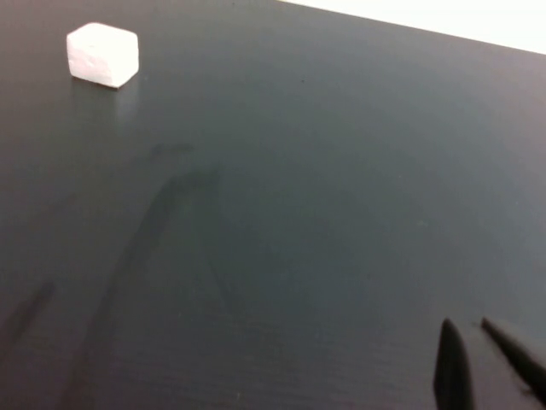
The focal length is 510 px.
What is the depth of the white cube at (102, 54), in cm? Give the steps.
Real size ≈ 4.5 cm
Edges: (67, 45), (138, 63)
Apparent size = √((138 − 67)² + (63 − 45)²) = 73 px
Depth = focal length × real size / apparent size = 510 × 4.5 / 73 = 31.4 cm
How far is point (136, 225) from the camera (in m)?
0.245
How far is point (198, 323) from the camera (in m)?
0.210
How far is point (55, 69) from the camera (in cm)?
34.2
